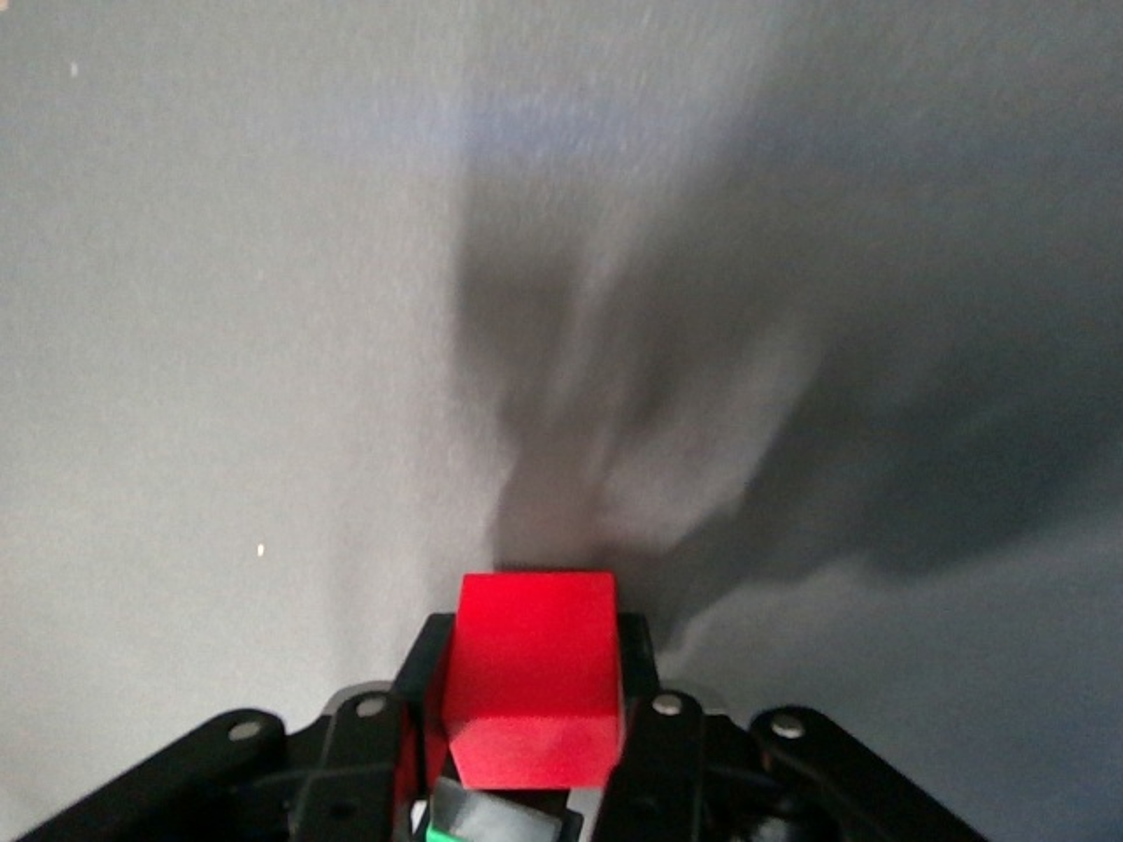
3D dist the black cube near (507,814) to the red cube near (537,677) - 4 centimetres
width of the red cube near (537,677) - 3 centimetres
